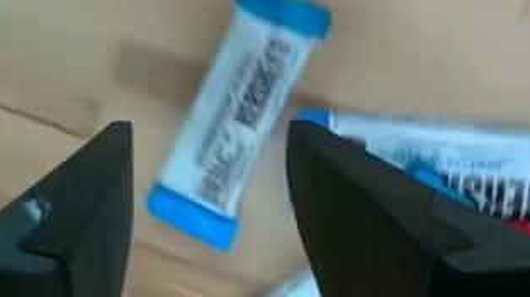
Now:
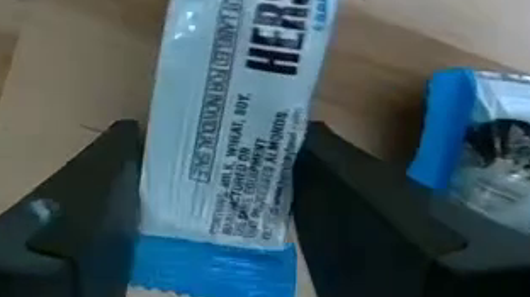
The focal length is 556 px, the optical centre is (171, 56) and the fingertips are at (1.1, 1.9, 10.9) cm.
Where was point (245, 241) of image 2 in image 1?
[210, 204]
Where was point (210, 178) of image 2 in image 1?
[203, 167]
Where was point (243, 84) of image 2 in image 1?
[229, 126]
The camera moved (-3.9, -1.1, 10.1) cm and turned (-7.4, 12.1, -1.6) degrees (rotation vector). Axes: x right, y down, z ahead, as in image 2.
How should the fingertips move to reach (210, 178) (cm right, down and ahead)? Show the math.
Same point in image 1: (203, 167)
Lens distortion: small
With the camera's turn undone = (203, 167) rotated by (7.4, -12.1, 1.6) degrees = (83, 94)
Shift in x = 83 - 210 = -127 px
Pixels from centre = 83 - 171 = -88 px
Depth = (focal length * move right - pixels from centre * move ahead) / shift = (556 * (-3.9) - (-88) * 10.1) / (-127) = (-2168.4 - (-888.8)) / (-127) = -1279.6 / (-127) = 10.1 cm
Right of the camera = (x - centre x) * depth / focal length = (210 - 171) * 10.1 / 556 = 0.7 cm
Down from the camera = (y - centre y) * depth / focal length = (178 - 56) * 10.1 / 556 = 2.2 cm
From the fingertips = (right, down, depth) - fingertips = (0.7, 2.2, 10.1) - (1.1, 1.9, 10.9) = (-0.4, 0.3, -0.8) cm
Between the fingers? yes
